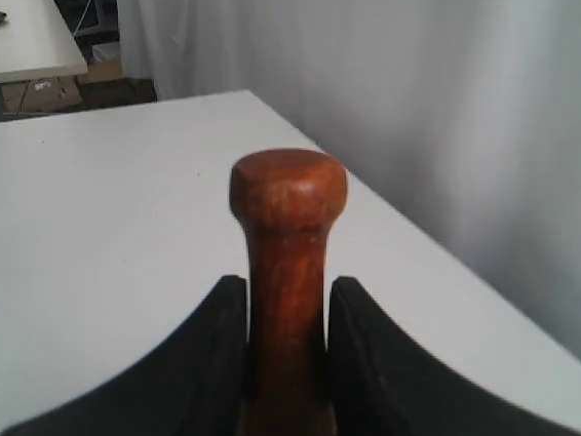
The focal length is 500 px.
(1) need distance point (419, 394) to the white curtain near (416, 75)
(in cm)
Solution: 68.3 centimeters.
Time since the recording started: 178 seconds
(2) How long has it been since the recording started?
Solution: It has been 178 seconds since the recording started.
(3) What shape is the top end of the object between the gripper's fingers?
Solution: A rounded, flared knob
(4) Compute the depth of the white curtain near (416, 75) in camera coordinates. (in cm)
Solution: 69.7 centimeters.
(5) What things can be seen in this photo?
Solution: A reddish-brown knobbed object, gripper fingers, a white table, a pale curtain and some background clutter
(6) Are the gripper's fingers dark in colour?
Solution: Yes, they are dark.
